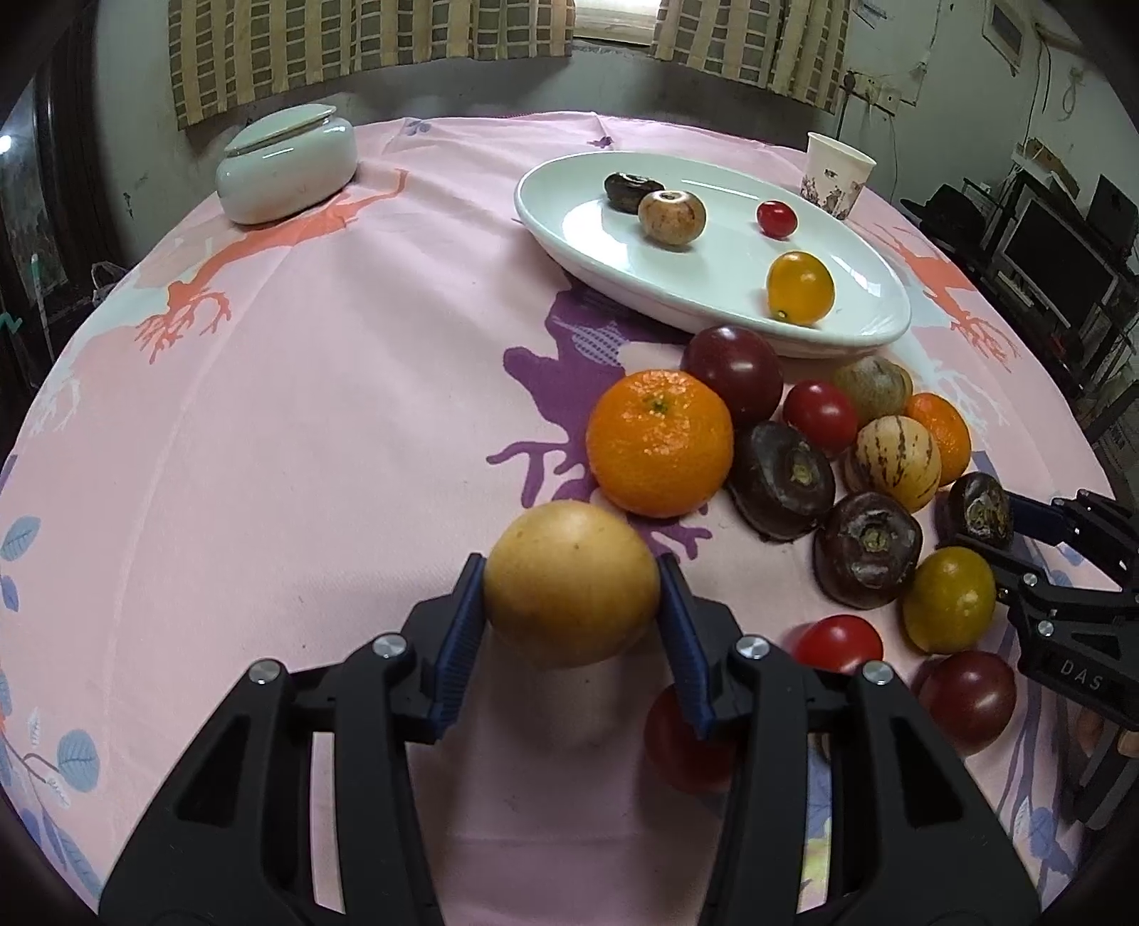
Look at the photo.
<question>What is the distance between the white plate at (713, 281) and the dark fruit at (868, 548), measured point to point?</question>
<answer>Around 16.6 centimeters.</answer>
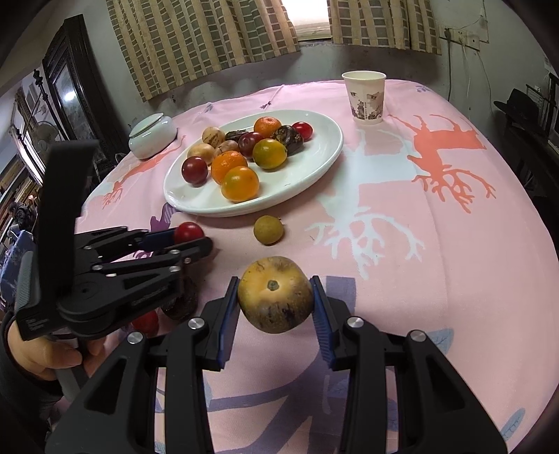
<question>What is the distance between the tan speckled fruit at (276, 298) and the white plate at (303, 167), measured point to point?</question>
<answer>Around 19.6 centimeters.</answer>
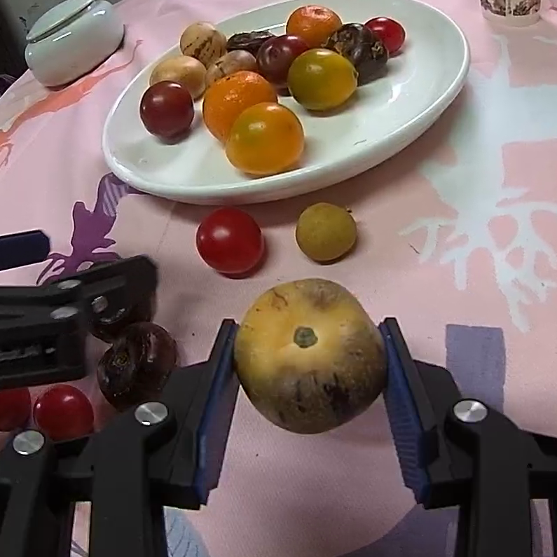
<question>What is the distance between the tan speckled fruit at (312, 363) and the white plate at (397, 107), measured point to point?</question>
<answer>Around 19.7 centimeters.</answer>
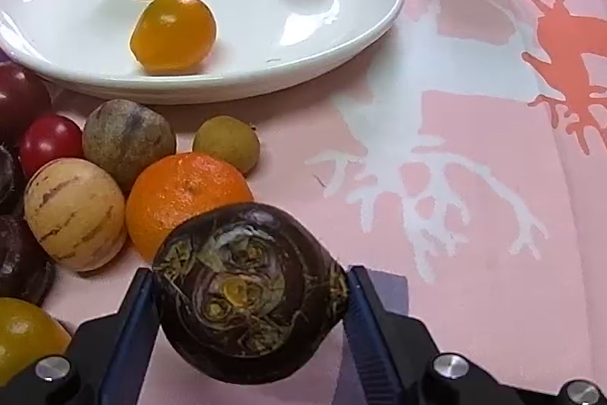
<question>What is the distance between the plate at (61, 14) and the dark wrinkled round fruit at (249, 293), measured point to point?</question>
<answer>Around 24.6 centimeters.</answer>
